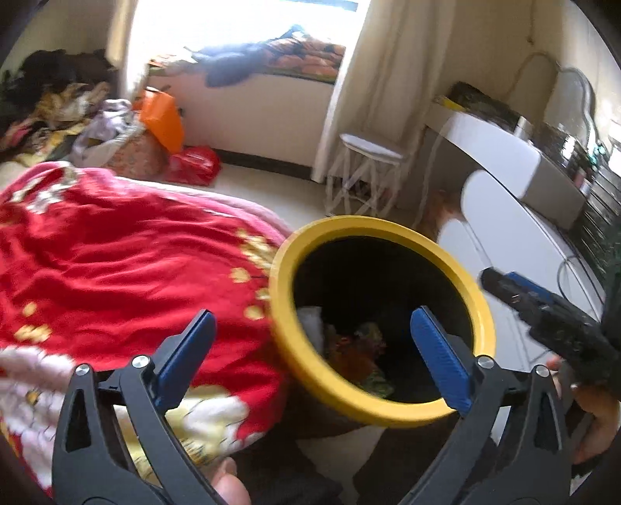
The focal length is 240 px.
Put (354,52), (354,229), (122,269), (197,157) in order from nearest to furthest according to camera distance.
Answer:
(122,269) → (354,229) → (354,52) → (197,157)

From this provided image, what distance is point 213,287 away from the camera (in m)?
0.21

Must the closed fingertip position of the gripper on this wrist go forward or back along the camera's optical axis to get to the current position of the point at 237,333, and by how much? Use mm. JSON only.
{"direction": "forward", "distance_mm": 63}

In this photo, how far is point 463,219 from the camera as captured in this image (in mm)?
687

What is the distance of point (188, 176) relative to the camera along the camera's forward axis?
4.122 ft

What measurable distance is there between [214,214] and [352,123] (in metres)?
1.08

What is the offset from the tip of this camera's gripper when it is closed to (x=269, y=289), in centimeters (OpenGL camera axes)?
(-3.6, -0.4, -8.0)

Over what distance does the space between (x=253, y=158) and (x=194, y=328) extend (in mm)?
1560

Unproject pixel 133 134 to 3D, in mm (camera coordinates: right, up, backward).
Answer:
(-970, 614, -928)

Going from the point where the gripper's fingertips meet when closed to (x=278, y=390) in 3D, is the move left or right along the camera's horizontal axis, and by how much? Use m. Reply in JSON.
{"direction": "left", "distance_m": 0.028}

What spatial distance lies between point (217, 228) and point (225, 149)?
1.41 m

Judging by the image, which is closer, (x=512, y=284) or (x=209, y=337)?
(x=209, y=337)

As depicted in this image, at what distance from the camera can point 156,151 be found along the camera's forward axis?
1149 millimetres

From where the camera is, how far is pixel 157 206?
0.881ft

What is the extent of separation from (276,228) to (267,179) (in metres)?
1.19

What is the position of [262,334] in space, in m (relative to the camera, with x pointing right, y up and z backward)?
(-0.044, -0.080, -0.205)

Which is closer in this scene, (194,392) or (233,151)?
(194,392)

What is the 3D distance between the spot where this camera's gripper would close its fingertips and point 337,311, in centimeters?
28.2

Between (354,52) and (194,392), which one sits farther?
(354,52)

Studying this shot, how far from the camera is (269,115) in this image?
1.27 m

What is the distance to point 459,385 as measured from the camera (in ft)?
0.20

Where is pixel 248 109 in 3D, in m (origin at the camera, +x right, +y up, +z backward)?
(-0.381, 0.843, -1.256)

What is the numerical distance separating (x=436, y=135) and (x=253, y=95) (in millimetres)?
1083

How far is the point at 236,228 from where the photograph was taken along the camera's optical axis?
0.28m

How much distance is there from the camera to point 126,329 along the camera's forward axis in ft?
0.50

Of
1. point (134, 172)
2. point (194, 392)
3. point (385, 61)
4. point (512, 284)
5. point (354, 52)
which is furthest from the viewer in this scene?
point (134, 172)

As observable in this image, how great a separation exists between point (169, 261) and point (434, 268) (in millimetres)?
343
